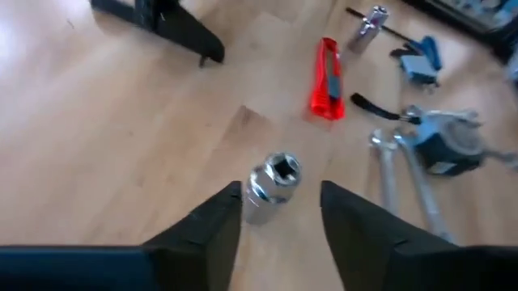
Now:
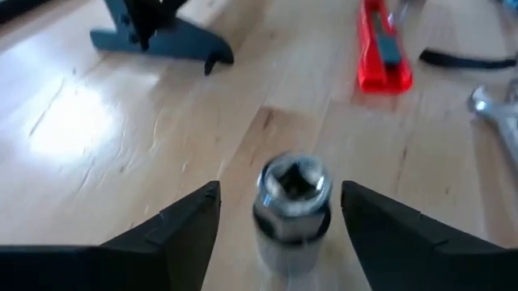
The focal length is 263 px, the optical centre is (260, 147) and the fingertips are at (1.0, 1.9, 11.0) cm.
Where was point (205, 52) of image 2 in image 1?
[203, 47]
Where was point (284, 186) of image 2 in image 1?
[276, 170]
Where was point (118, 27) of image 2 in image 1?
[137, 4]
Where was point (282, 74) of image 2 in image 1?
[259, 84]
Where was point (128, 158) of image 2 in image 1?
[135, 125]
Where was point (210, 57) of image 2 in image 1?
[207, 53]
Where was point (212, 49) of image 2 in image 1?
[209, 47]
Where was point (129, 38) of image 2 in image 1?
[145, 18]
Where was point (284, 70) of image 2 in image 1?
[260, 80]
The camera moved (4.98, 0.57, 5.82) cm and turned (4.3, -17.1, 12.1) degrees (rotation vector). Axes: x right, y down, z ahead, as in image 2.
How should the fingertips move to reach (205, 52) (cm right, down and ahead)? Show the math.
Match in image 1: (203, 47)
Lens distortion: small
Corrected for the turn = (203, 47) rotated by (-4.3, 17.1, -12.1) degrees = (266, 77)
Shift in x = 266 − 205 = 61 px
Pixels from centre = 266 − 260 = 6 px
Depth = (focal length × move right − pixels from centre × move ahead) ÷ shift = (263 × 4.98 − 6 × 5.82) ÷ 61 = (1309.74 − 34.92) ÷ 61 = 1274.82 ÷ 61 = 20.9 cm
Right of the camera = (x − centre x) × depth ÷ focal length = (205 − 260) × 20.9 ÷ 263 = -4.4 cm
Down from the camera = (y − centre y) × depth ÷ focal length = (52 − 147) × 20.9 ÷ 263 = -7.5 cm
Offset = (right, down, depth) − fingertips = (-4.4, -7.5, 20.9) − (1.0, 1.9, 11.0) = (-5.4, -9.4, 9.9) cm
Between the fingers? no
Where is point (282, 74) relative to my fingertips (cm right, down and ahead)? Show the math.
Match in image 1: (259, 84)
Lens distortion: small
Corrected for the turn = (259, 84) rotated by (-4.3, 17.1, -12.1) degrees = (327, 96)
Shift in x = 327 − 282 = 45 px
Pixels from centre = 327 − 260 = 67 px
Depth = (focal length × move right − pixels from centre × move ahead) ÷ shift = (263 × 4.98 − 67 × 5.82) ÷ 45 = (1309.74 − 389.94) ÷ 45 = 919.8 ÷ 45 = 20.4 cm
Right of the camera = (x − centre x) × depth ÷ focal length = (282 − 260) × 20.4 ÷ 263 = 1.7 cm
Down from the camera = (y − centre y) × depth ÷ focal length = (74 − 147) × 20.4 ÷ 263 = -5.7 cm
Offset = (right, down, depth) − fingertips = (1.7, -5.7, 20.4) − (1.0, 1.9, 11.0) = (0.7, -7.6, 9.4) cm
Between the fingers? no
